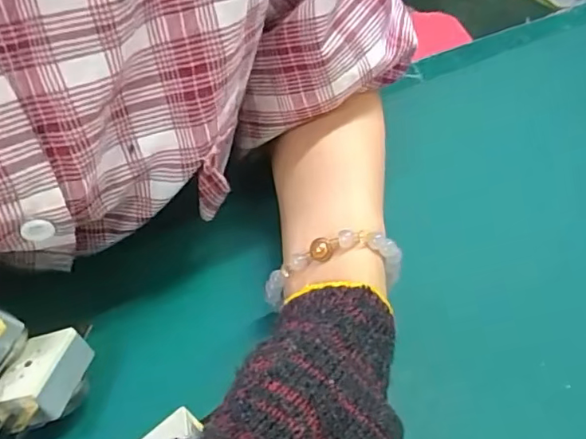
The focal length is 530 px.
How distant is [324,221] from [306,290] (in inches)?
1.60

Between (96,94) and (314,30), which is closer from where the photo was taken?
(96,94)

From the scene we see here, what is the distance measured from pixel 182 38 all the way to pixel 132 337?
14.3cm

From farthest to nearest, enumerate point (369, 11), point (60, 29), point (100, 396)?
point (369, 11)
point (100, 396)
point (60, 29)

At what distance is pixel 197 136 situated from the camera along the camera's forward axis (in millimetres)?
237

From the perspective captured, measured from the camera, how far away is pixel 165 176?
0.811 ft

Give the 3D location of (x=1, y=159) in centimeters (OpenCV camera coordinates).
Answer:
(-10.6, -2.1, 20.2)

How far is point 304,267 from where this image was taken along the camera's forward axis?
24.5 cm

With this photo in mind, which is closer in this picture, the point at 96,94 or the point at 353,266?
the point at 96,94

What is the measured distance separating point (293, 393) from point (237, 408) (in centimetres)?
1.7

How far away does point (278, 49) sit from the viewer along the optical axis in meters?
0.26

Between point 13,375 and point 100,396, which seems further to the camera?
point 100,396

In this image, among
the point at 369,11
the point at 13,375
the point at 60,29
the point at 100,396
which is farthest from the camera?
the point at 369,11

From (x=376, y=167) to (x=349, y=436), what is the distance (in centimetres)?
16.1

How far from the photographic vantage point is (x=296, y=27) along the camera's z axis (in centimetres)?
25.5

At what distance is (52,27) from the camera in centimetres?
19.8

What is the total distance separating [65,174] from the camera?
0.717ft

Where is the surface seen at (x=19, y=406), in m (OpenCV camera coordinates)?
(-0.108, 0.075, 0.209)

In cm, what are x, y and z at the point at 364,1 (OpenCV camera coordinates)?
(3.6, -10.7, 27.8)

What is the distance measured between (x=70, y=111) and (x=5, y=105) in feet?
0.07

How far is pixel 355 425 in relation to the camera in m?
0.16

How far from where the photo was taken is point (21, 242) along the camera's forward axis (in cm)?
22.3

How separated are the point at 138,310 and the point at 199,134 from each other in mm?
101
